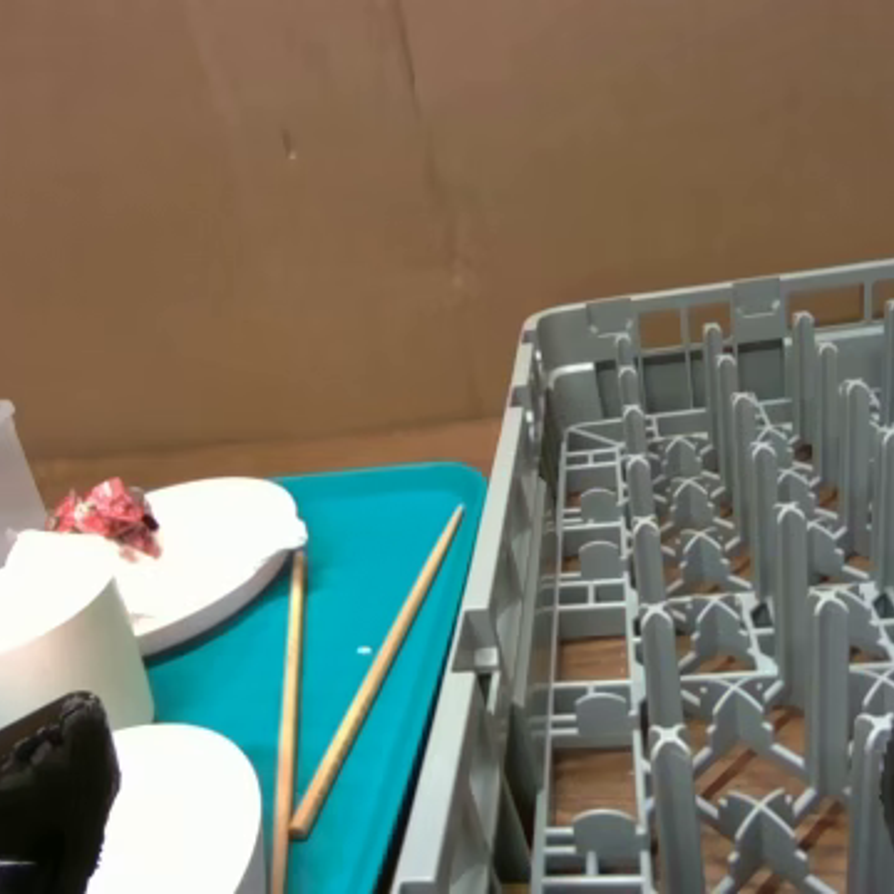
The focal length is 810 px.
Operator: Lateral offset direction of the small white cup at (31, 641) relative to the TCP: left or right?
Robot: I'd say left.
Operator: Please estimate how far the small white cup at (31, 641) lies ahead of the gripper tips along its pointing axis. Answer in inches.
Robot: 7.0 inches from the fingertips.
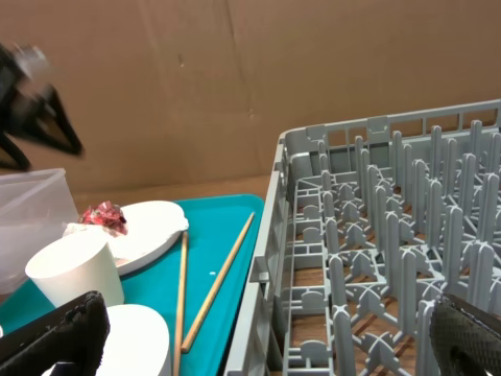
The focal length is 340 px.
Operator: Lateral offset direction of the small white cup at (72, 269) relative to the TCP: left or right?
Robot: I'd say left.
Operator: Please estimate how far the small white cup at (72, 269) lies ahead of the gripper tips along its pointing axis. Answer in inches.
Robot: 7.0 inches from the fingertips.
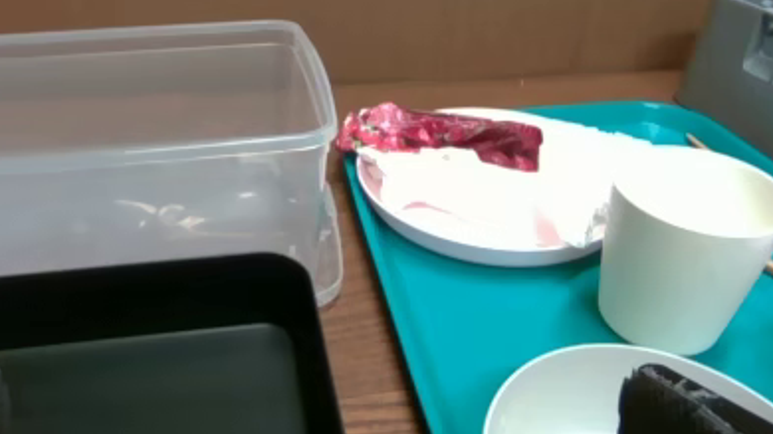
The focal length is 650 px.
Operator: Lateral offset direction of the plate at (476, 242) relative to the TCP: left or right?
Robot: I'd say right.
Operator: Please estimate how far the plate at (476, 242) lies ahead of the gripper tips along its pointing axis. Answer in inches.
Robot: 9.3 inches from the fingertips.
